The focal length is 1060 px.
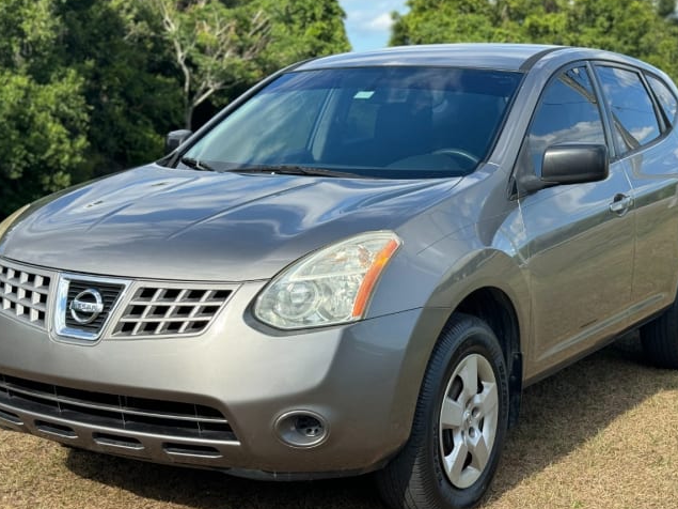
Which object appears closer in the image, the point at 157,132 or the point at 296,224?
the point at 296,224

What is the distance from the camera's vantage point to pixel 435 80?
4.88m

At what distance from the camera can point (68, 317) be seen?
3542mm

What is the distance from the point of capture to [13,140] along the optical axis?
2938 cm

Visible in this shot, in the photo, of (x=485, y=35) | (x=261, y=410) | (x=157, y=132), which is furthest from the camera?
(x=485, y=35)

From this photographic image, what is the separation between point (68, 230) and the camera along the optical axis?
3846mm

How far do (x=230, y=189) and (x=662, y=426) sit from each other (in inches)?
98.4

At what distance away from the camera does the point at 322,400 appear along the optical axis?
11.0ft

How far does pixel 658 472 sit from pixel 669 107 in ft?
8.57

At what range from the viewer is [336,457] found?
346 centimetres

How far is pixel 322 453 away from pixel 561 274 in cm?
156

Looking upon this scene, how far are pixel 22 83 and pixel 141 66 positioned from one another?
12.8m

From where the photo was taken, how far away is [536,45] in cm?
543

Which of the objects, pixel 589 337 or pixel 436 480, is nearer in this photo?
pixel 436 480

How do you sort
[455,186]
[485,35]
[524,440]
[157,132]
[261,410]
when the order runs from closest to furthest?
[261,410] < [455,186] < [524,440] < [157,132] < [485,35]

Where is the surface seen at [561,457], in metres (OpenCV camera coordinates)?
(0.99, 0.90, 4.68)

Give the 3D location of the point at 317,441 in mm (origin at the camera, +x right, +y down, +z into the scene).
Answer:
(-69, 603, 3410)

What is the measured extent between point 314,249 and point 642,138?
9.34 feet

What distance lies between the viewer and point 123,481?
4.33 meters

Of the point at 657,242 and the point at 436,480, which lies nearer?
the point at 436,480

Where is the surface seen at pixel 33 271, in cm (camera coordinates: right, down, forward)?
(-107, 6, 372)

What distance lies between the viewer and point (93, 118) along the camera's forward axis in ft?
119

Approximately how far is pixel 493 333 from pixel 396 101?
4.16ft
